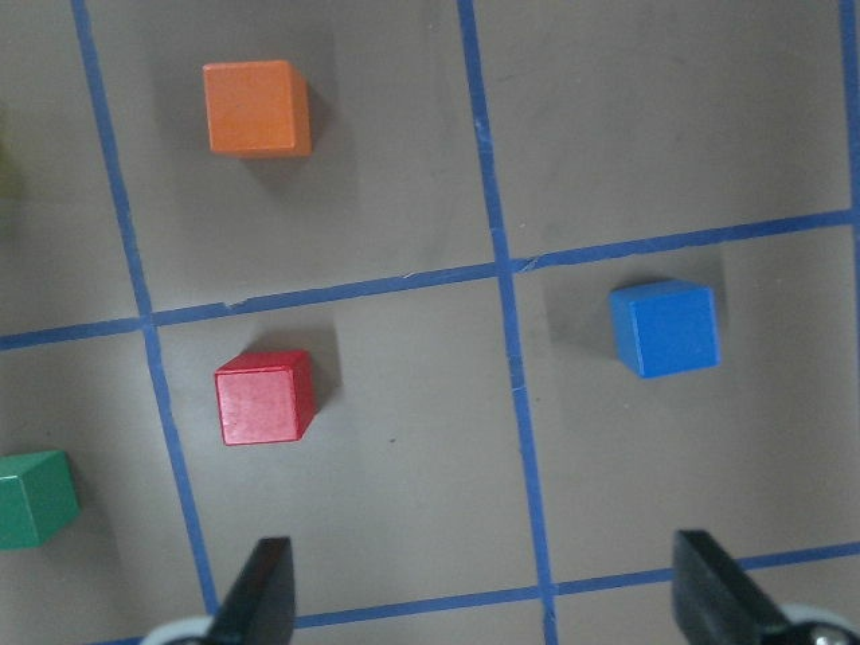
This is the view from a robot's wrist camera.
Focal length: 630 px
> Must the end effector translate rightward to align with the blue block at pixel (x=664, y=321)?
yes
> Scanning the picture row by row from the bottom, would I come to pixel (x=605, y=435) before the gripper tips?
no
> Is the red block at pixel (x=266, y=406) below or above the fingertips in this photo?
above
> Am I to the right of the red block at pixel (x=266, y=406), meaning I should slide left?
yes
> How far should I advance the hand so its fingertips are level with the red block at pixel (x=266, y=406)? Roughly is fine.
22 cm
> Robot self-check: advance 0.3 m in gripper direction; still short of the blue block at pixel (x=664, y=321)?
no
